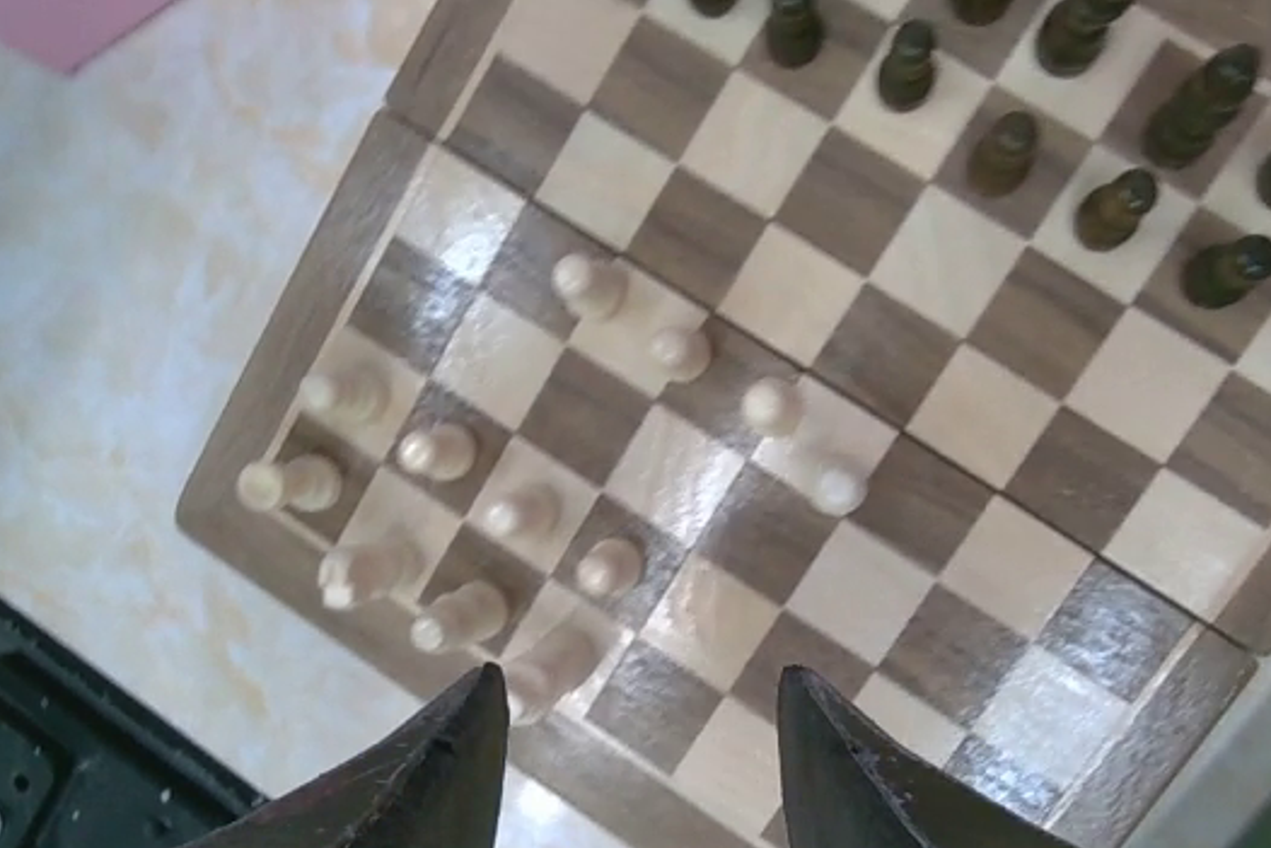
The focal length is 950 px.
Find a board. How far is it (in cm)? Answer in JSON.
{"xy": [1098, 455], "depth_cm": 24.8}
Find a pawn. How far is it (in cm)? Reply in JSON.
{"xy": [1110, 213], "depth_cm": 22.5}
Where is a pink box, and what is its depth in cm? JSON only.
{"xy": [56, 18], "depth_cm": 28.8}
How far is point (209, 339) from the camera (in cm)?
31.6
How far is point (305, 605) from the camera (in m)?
0.29
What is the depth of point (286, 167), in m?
0.30
